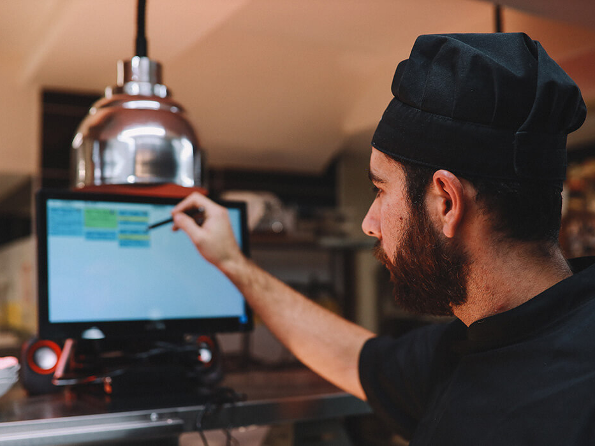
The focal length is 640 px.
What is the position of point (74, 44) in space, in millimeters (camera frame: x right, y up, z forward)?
(-989, 790, 2840)

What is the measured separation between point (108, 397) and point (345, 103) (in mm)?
3182

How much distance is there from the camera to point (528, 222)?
80 centimetres

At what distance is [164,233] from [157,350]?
0.24 metres

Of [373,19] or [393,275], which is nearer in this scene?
[393,275]

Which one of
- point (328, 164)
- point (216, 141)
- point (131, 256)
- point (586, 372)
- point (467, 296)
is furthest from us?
point (328, 164)

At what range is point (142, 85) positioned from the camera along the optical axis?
1.18 m

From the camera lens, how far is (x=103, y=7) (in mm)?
2432

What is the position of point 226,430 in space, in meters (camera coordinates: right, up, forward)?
(-0.12, -0.36, 1.13)

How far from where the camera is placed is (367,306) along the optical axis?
493 centimetres

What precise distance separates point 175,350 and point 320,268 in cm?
316

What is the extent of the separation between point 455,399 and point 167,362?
67cm

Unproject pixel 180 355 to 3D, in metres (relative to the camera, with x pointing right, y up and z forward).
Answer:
(-0.24, -0.28, 1.33)

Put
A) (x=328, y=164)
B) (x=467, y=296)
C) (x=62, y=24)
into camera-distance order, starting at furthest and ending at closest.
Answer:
(x=328, y=164)
(x=62, y=24)
(x=467, y=296)

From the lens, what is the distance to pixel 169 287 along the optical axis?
4.20ft

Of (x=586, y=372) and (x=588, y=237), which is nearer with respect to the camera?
(x=586, y=372)

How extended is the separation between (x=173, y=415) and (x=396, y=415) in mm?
377

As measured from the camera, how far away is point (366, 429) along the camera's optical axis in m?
1.38

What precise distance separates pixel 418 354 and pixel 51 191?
71 cm

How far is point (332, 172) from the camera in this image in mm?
4855

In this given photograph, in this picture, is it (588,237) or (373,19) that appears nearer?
(373,19)

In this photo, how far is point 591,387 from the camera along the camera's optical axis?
69cm

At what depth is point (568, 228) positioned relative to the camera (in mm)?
4460
